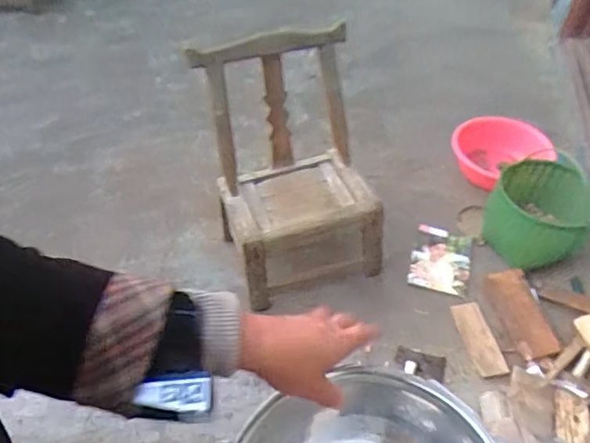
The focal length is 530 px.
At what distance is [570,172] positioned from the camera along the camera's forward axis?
5.829ft

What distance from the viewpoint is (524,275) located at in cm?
176.5

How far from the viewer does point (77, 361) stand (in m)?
0.37

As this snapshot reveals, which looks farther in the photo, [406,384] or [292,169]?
[292,169]

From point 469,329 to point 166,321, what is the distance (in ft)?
4.75

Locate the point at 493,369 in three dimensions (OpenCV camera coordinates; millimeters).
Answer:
(584, 436, 1557)

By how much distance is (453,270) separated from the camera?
6.072ft

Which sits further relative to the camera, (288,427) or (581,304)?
(581,304)

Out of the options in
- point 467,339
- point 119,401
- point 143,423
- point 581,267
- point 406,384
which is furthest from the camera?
point 581,267

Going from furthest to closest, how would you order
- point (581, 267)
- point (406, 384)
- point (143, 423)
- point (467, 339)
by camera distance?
point (581, 267), point (467, 339), point (143, 423), point (406, 384)

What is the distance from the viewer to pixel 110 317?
385 millimetres

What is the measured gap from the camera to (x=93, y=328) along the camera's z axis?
381mm

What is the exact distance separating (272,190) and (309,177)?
0.14 meters

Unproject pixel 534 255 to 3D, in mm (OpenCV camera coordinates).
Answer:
(770, 110, 1705)

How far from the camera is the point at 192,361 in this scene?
0.41 m

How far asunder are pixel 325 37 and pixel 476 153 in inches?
39.63

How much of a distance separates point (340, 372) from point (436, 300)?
52.69 inches

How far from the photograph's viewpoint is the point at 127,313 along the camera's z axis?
0.39 meters

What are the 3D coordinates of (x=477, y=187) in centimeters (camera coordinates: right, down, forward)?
(68.8, -12.8, 199.2)

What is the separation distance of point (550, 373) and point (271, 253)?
881mm

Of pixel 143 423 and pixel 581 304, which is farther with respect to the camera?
pixel 581 304

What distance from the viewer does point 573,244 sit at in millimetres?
1670

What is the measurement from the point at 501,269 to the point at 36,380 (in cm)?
167.6
